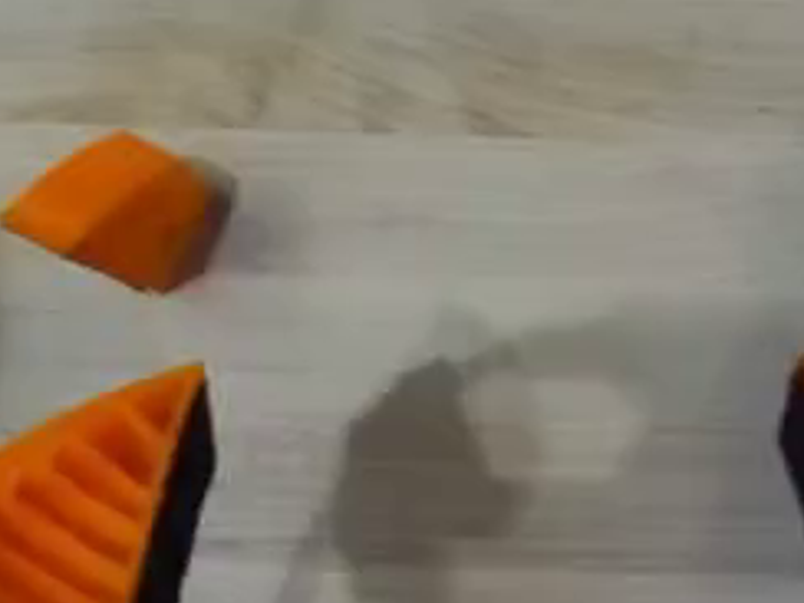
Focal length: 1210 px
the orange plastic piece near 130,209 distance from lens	0.32 m.
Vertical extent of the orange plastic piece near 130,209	0.09 m.
